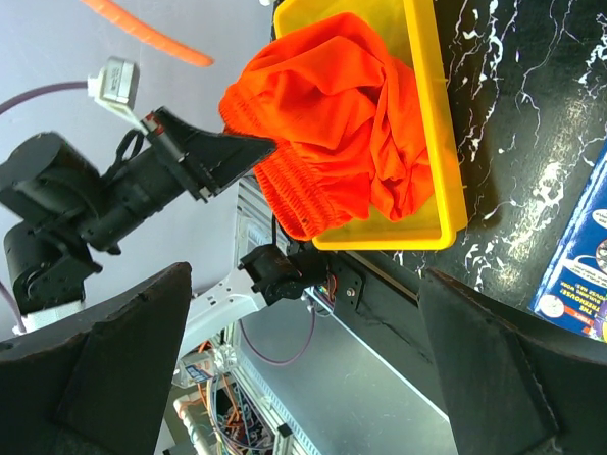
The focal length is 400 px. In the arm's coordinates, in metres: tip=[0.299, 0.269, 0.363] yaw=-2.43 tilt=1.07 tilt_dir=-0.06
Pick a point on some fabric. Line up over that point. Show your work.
Fabric: at (325, 91)
Where the gripper would land: (605, 191)
Error right in the image ≈ -0.218 m
Error up in the image ≈ 0.094 m
Image right, in the arm's axes = (cos(yaw), sin(yaw)) = (cos(-2.43), sin(-2.43)) = (-0.757, -0.653)
Image up, in the arm's axes = (-sin(yaw), cos(yaw)) = (0.653, -0.757)
Move = error right * image right + error up * image up = -0.218 * (-0.757, -0.653) + 0.094 * (0.653, -0.757) = (0.226, 0.071) m
New position = tip + move = (0.299, 0.269) + (0.226, 0.071) = (0.525, 0.340) m
Distance to move = sqrt(0.226^2 + 0.071^2) = 0.237 m
Lined up before moving (within 0.02 m)? 0.237 >= 0.02, so no
